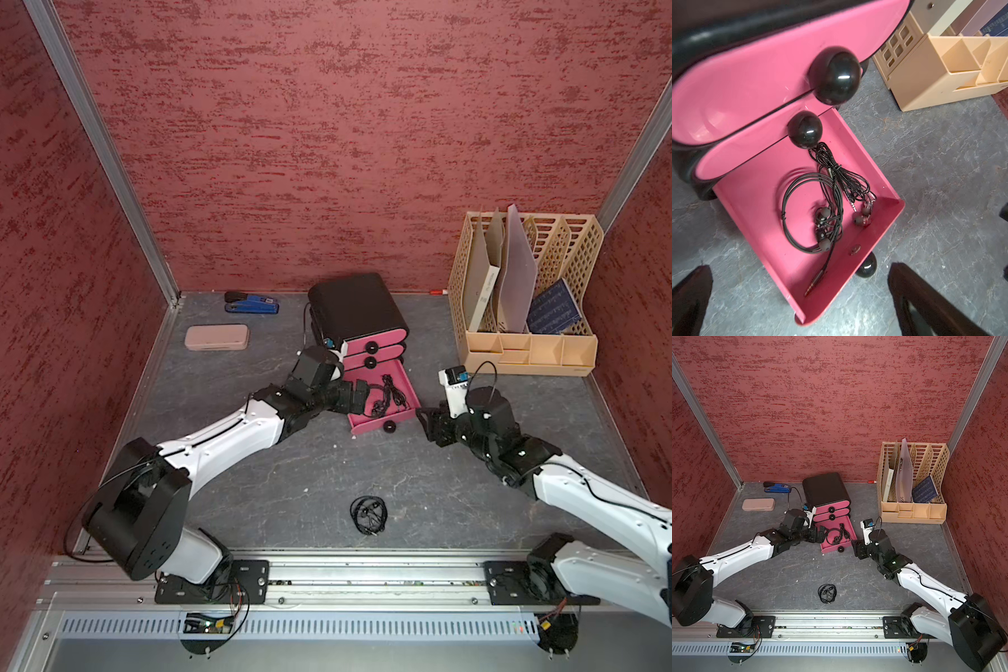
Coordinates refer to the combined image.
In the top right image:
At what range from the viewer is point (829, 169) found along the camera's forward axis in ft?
0.784

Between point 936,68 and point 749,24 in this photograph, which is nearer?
point 749,24

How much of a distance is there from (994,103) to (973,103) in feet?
0.267

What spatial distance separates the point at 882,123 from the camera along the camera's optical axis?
35.0 centimetres

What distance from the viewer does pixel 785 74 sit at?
9.5 centimetres

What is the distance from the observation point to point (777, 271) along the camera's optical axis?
0.617 ft

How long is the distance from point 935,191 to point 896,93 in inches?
6.79

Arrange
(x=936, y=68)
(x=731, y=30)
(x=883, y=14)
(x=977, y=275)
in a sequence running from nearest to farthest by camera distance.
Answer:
(x=731, y=30) < (x=883, y=14) < (x=936, y=68) < (x=977, y=275)

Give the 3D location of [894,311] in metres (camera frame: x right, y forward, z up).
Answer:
(0.064, 0.252, -0.165)

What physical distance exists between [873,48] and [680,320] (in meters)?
0.188

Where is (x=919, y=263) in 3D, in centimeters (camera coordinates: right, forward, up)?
(10.6, 29.1, -12.4)

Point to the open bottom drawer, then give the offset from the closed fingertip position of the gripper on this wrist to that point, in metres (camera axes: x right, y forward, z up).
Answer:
[755,209], offset (-0.074, 0.102, 0.006)

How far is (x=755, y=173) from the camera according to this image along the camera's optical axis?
20.5 cm

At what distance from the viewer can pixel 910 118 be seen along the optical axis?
38.7 cm

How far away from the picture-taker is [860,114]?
333mm

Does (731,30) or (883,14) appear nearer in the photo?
(731,30)

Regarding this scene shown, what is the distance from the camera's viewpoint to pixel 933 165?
0.371 metres

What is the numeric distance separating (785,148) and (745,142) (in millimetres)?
110
